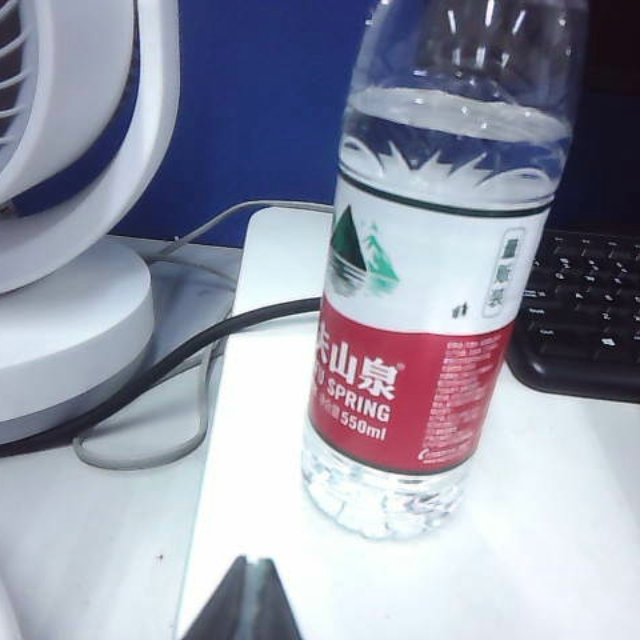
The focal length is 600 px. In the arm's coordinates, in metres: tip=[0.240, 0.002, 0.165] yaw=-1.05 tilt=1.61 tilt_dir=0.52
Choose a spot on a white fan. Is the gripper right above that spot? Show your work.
White fan: at (15, 320)
Spot straight below the gripper: below the picture
Offset right in the picture ≈ -0.118 m
Offset up in the picture ≈ 0.172 m
Picture right, in the arm's axes = (cos(yaw), sin(yaw)) = (cos(-1.05), sin(-1.05)) = (0.498, -0.867)
Picture up, in the arm's axes = (-sin(yaw), cos(yaw)) = (0.867, 0.498)
Move = offset right * picture right + offset up * picture up = -0.118 * (0.498, -0.867) + 0.172 * (0.867, 0.498) = (0.090, 0.188) m
New position = tip + move = (0.240, 0.002) + (0.090, 0.188) = (0.330, 0.190) m
Distance to move = sqrt(0.090^2 + 0.188^2) = 0.208 m
Lined up (within 0.02 m)? 0.208 >= 0.02, so no
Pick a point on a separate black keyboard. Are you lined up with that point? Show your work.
Separate black keyboard: at (619, 312)
Spot straight below the gripper: below the picture
Offset right in the picture ≈ 0.176 m
Offset up in the picture ≈ 0.225 m
Picture right, in the arm's axes = (cos(yaw), sin(yaw)) = (cos(-1.05), sin(-1.05)) = (0.498, -0.867)
Picture up, in the arm's axes = (-sin(yaw), cos(yaw)) = (0.867, 0.498)
Move = offset right * picture right + offset up * picture up = 0.176 * (0.498, -0.867) + 0.225 * (0.867, 0.498) = (0.283, -0.041) m
New position = tip + move = (0.240, 0.002) + (0.283, -0.041) = (0.523, -0.039) m
Distance to move = sqrt(0.283^2 + (-0.041)^2) = 0.286 m
Lined up (within 0.02 m)? 0.286 >= 0.02, so no
